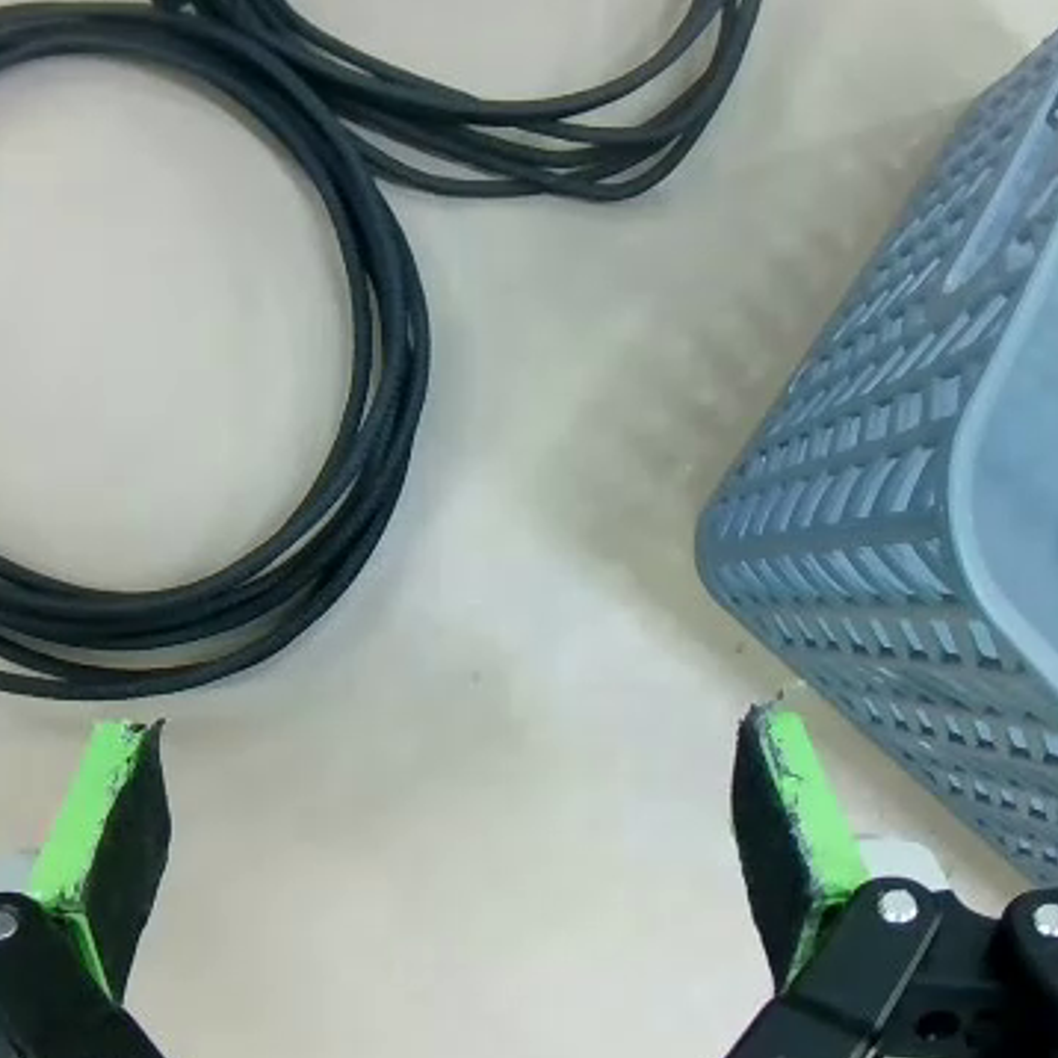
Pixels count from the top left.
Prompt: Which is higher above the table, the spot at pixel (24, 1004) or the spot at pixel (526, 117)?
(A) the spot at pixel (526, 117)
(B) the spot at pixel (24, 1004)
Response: B

